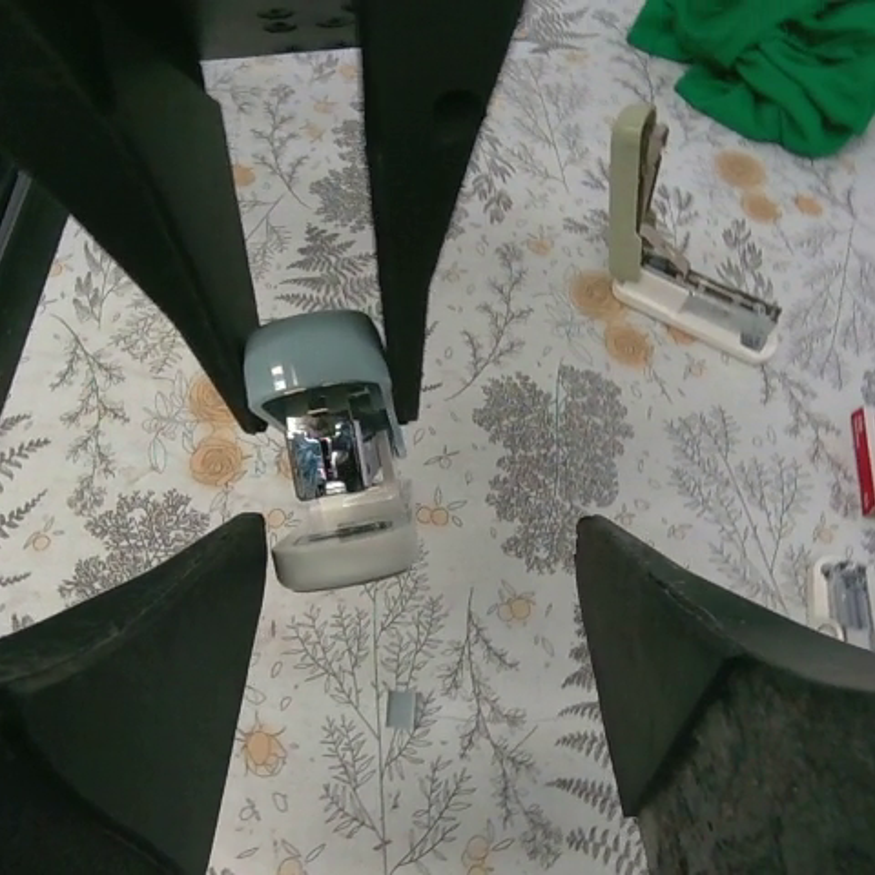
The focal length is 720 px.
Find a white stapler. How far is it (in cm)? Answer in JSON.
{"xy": [316, 369], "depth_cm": 13.7}
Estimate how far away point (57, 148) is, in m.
0.097
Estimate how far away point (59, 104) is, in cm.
9.0
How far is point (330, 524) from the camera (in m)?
0.143
